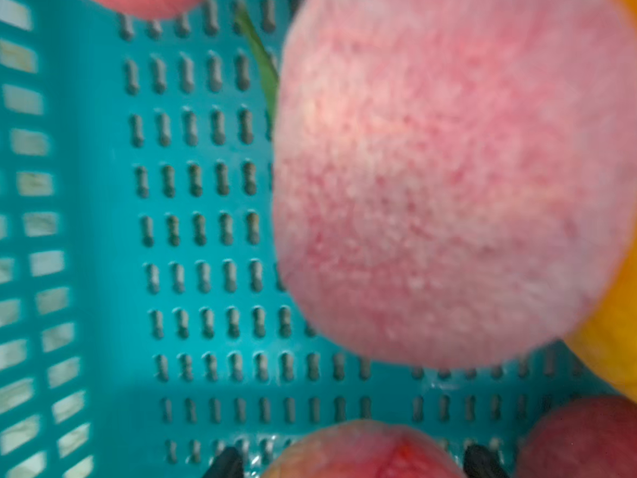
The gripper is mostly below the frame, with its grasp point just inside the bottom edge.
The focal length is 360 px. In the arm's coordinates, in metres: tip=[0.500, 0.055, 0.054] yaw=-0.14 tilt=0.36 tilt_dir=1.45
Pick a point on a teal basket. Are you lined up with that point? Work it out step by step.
Teal basket: at (54, 331)
Where the gripper would land: (343, 404)
Gap right in the picture ≈ -0.085 m
Gap up in the picture ≈ 0.029 m
Picture right, in the arm's axes = (cos(yaw), sin(yaw)) = (cos(-0.14), sin(-0.14)) = (0.990, -0.140)
Picture up, in the arm's axes = (-sin(yaw), cos(yaw)) = (0.140, 0.990)
Move = gap right · picture right + gap up · picture up = -0.085 · (0.990, -0.140) + 0.029 · (0.140, 0.990) = (-0.080, 0.041) m
Target = tip + move = (0.500, 0.055) + (-0.080, 0.041) = (0.420, 0.096) m
Length of the move = √((-0.080)² + 0.041²) = 0.090 m
Lined up (within 0.02 m)? 0.090 ≥ 0.02, so no
